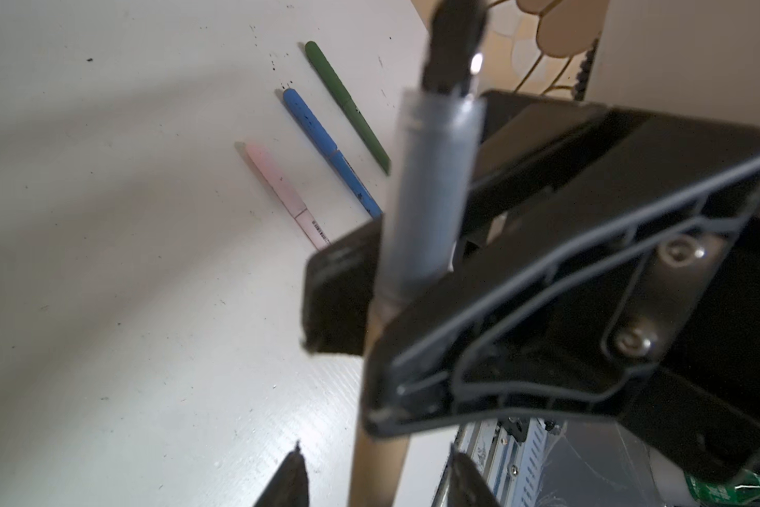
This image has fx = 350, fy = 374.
to line up with the gripper, the pink pen at x=257, y=153 should go in the frame to the right.
Best lateral move for the gripper to line up with the green pen at x=313, y=51: left.
Toward the pink pen at x=257, y=153, the green pen at x=313, y=51 must move in the image in this vertical direction: down.
The translation of the pink pen at x=257, y=153 that puts it where the blue pen at x=299, y=110 is, in camera coordinates, is 24 mm right, 44 mm up and 30 mm forward.
